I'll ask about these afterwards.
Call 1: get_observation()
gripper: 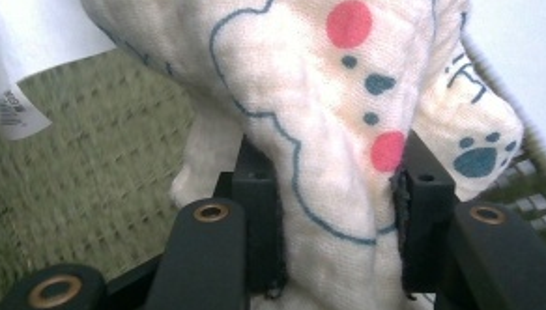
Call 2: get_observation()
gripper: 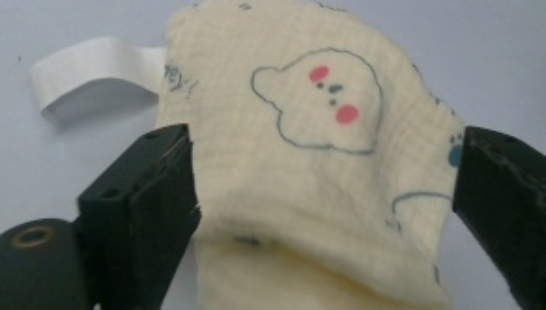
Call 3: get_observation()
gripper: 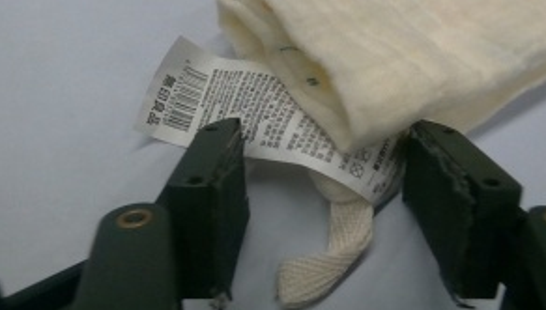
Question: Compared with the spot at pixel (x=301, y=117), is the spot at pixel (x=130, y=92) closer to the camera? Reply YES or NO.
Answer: NO

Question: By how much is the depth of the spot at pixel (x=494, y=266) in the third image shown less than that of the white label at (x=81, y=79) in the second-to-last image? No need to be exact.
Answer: 141 millimetres

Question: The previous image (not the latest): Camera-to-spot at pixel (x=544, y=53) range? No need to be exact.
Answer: 224 millimetres

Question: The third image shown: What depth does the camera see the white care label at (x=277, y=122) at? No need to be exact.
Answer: 104 millimetres

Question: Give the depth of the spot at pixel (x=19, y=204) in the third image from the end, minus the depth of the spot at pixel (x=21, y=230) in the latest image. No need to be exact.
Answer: 162 millimetres

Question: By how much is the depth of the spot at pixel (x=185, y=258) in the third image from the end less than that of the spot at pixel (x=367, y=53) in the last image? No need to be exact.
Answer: 52 millimetres

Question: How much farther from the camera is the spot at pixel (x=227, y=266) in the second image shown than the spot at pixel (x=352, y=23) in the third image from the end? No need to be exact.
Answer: 73 millimetres

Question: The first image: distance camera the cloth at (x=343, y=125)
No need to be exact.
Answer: 87 millimetres

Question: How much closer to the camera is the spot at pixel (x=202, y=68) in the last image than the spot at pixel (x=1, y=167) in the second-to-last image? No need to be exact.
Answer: 78 millimetres

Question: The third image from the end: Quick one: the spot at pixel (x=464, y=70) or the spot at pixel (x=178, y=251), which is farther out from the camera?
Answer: the spot at pixel (x=464, y=70)

